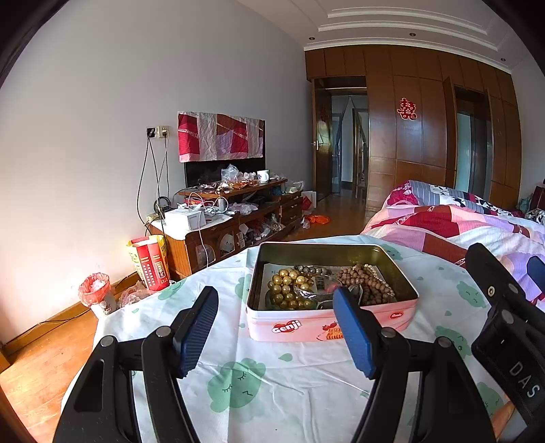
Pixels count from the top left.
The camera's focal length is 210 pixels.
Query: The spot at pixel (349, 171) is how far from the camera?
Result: 392.8 centimetres or so.
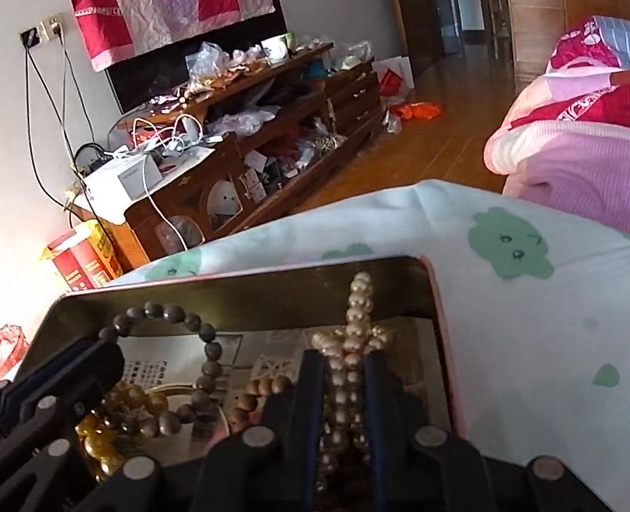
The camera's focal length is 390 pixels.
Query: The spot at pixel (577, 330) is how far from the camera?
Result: 14.6 centimetres or so.
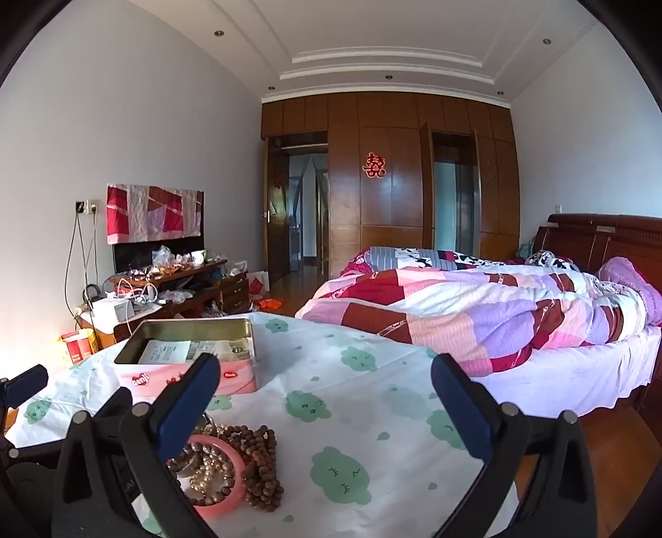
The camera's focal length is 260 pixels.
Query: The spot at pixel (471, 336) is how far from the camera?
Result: 54.2 centimetres or so.
